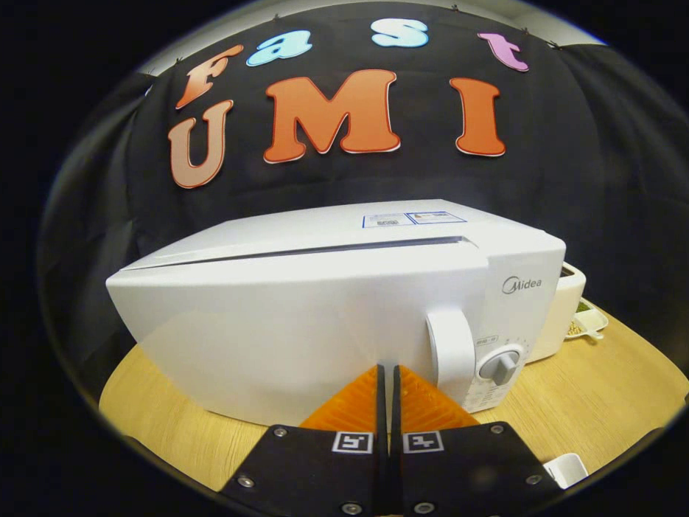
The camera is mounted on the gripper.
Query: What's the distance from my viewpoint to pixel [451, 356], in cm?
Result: 10.6 centimetres.
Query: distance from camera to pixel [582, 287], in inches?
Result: 7.6 inches.
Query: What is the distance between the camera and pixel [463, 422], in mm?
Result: 68 millimetres.
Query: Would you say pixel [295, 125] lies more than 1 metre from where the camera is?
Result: No.
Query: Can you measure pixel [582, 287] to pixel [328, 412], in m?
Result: 0.330 metres.
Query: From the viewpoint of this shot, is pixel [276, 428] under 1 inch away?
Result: No.
